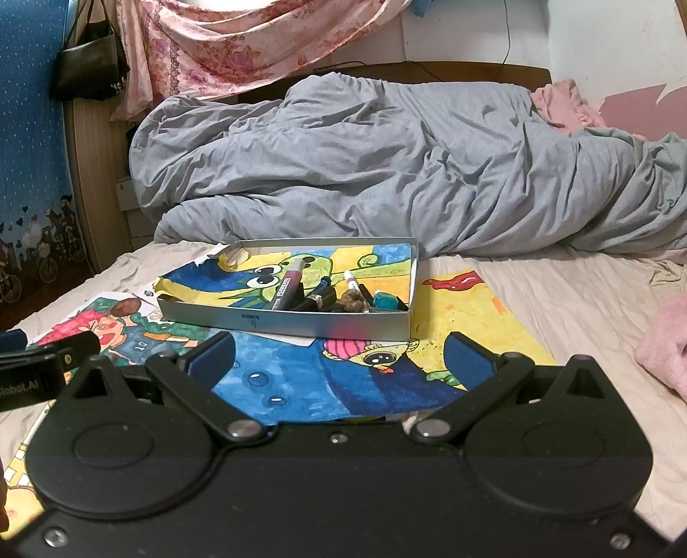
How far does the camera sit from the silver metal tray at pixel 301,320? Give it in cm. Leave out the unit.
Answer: 34.4
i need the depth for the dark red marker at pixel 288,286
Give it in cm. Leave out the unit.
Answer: 40.5
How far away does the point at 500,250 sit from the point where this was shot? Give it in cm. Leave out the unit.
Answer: 48.4
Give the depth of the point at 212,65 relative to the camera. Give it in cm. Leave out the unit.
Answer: 111.4
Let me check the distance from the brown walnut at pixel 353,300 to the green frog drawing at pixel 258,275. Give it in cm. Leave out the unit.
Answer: 23.4
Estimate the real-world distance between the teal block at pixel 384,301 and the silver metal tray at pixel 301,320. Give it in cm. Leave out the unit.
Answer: 10.0
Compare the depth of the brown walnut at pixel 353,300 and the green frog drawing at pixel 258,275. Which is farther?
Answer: green frog drawing
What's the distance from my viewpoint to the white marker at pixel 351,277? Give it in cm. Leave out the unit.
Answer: 46.6
